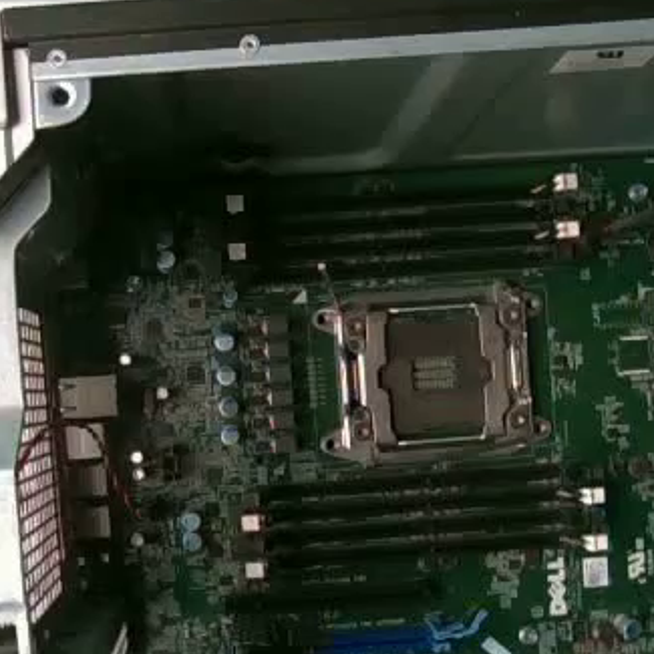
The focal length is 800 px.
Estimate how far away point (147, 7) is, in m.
0.200
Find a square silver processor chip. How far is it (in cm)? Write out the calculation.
Position in the image: (431, 373)
Edge pixels: (339, 382), (527, 365)
Size in pixels = √((527 − 339)² + (382 − 365)²) = 189 px
True size ≈ 8.4 cm
Distance = focal length × true size / size in pixels = 800 × 8.4 / 189 = 35.6 cm
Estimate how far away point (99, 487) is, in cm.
33.7
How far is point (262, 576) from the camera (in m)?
0.334
